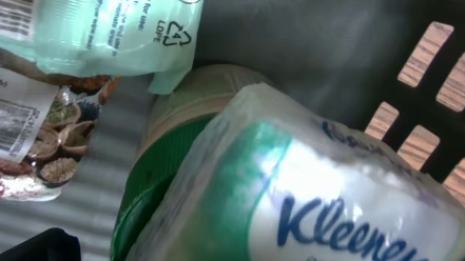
What would it take, sideways and vertically, for the arm to point at the packet at column 84, row 3 (m)?
Answer: left by 0.043 / up by 0.061
Measure the sideways offset of the Kleenex tissue pack at column 301, row 227 from the jaws. In m, please.
Answer: right by 0.011
How far should I advance the hand so its fingertips are level with the packet at column 84, row 3 (m)? Leave out the unit.
Answer: 0.033
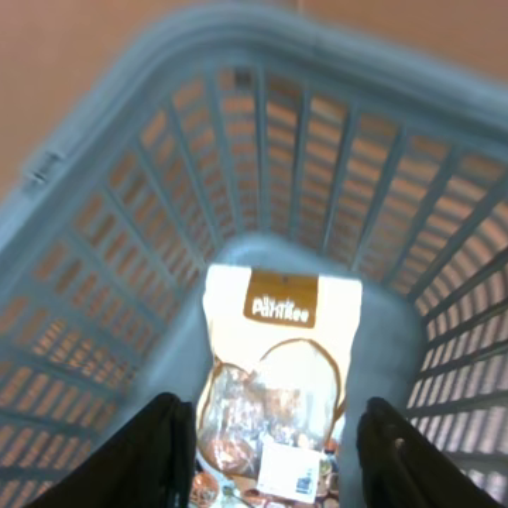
Measure the sideways offset of the packet at column 281, row 316 from the jaws. In m, please.
Answer: right by 0.009
How far should I advance the hand so its fingertips are level with the packet at column 281, row 316 (m)? Leave out the unit.
Answer: 0.311
